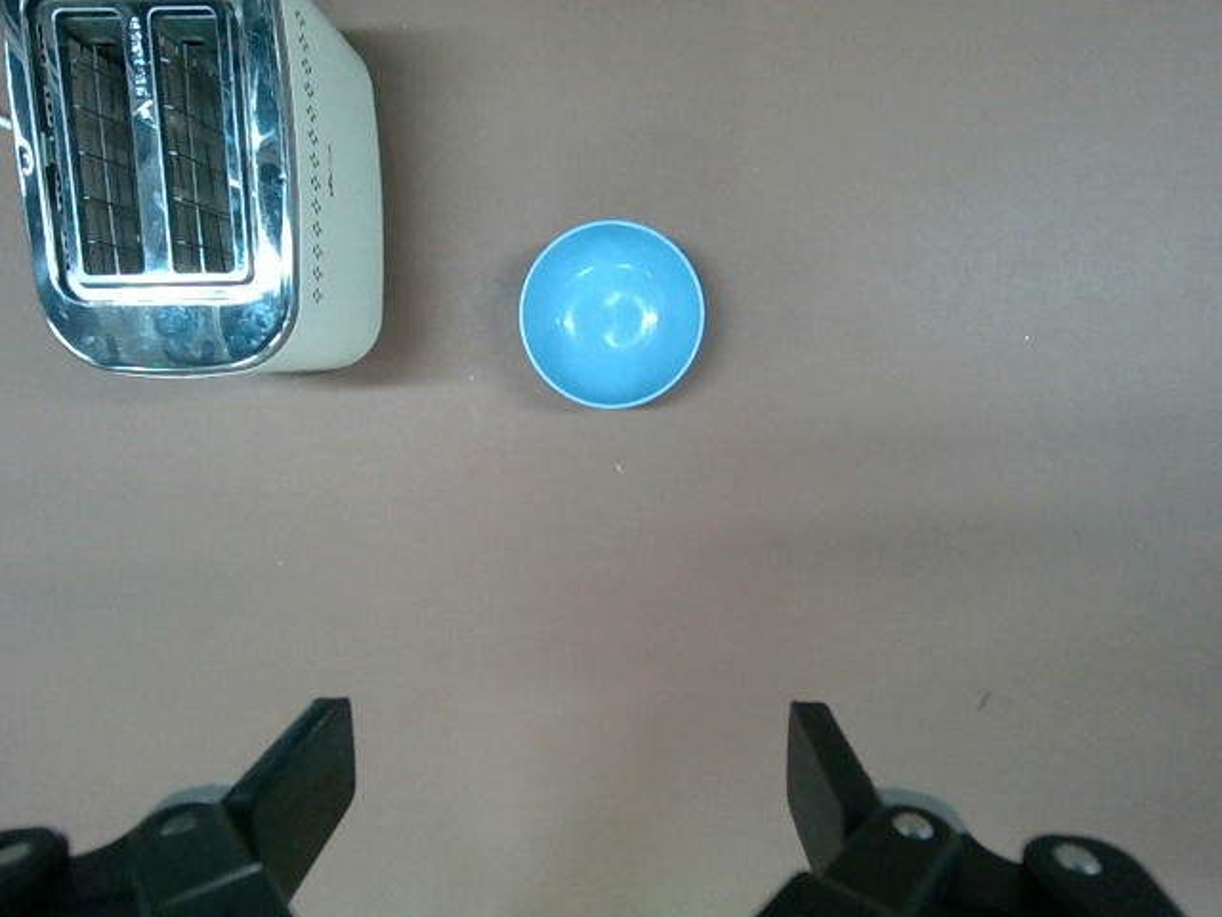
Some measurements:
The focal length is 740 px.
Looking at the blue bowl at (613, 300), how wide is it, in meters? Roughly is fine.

0.14 meters.

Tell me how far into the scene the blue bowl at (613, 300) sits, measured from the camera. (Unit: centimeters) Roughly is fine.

57 centimeters.

